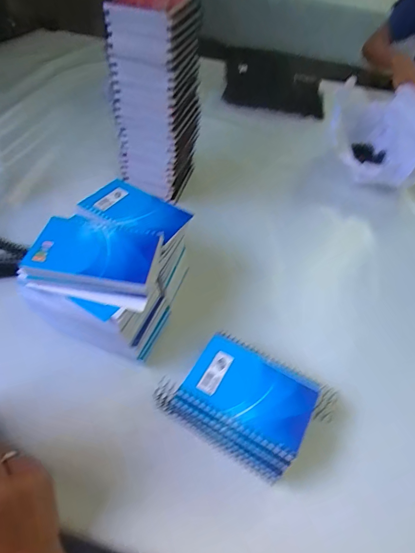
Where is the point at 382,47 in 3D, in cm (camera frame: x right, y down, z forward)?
(54.4, -70.8, 111.1)

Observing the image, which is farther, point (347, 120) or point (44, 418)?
point (347, 120)

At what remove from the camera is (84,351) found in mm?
432

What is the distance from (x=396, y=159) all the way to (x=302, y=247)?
0.28 meters

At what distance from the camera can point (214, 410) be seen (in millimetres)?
349

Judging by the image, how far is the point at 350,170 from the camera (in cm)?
69.5

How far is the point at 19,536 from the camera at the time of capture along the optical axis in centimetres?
26.8

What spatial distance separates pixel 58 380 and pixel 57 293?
0.12 m

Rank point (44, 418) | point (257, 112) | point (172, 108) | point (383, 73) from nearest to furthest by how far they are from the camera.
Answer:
point (44, 418) < point (172, 108) < point (257, 112) < point (383, 73)

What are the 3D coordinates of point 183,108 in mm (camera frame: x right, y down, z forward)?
(-37, -256, 544)

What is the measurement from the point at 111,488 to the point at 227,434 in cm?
12.9

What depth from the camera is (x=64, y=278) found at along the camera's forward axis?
14.09 inches

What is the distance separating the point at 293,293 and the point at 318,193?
0.26 meters

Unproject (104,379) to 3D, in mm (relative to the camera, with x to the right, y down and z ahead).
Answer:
(-123, 124, 418)

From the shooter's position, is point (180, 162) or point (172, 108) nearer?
point (172, 108)

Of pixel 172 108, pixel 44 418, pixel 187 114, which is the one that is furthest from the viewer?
pixel 187 114

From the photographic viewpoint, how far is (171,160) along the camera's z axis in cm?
57.6

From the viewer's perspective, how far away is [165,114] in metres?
0.52

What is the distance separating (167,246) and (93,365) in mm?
172

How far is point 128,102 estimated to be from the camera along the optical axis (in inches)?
20.69

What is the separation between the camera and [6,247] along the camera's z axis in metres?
0.52

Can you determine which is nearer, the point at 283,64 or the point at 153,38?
the point at 153,38

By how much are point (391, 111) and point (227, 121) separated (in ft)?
1.25
